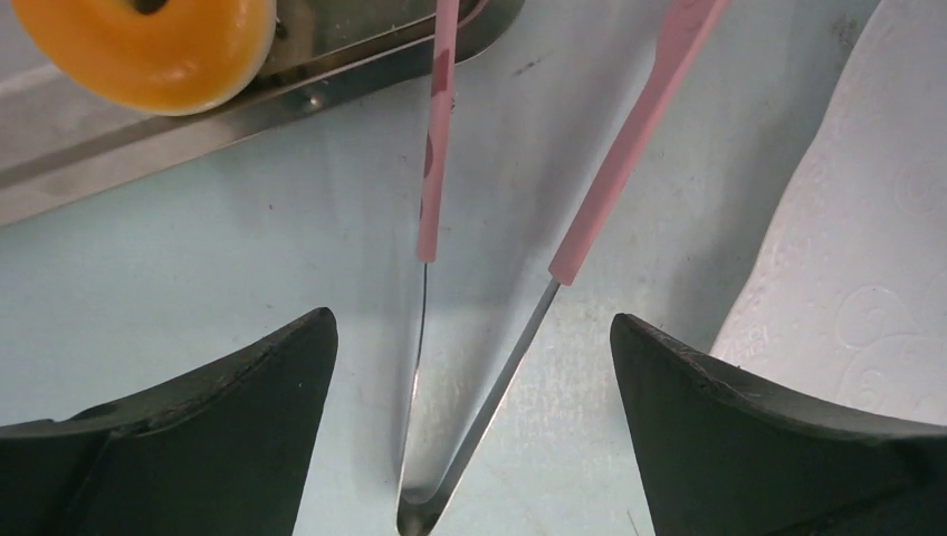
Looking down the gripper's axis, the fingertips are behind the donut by 2.1 inches.
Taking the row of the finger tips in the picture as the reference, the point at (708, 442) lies below it.
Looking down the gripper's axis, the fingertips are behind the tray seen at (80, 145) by 2.2 inches.
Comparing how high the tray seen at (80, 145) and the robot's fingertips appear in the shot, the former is higher.
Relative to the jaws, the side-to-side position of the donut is 3.4 inches left.
